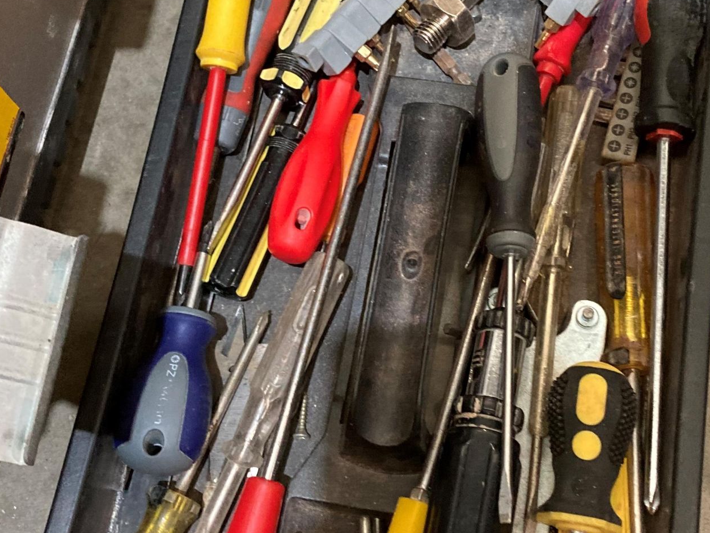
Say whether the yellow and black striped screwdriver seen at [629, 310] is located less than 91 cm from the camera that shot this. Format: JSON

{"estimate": true}

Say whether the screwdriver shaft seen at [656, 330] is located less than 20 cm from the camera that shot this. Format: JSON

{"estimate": false}

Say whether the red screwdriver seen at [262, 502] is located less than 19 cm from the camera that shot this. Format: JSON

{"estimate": false}

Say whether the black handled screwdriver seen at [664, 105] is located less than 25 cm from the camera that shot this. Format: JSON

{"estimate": false}

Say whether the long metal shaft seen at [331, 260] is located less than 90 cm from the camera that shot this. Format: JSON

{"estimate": true}

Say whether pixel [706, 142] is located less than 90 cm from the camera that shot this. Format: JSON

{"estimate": true}

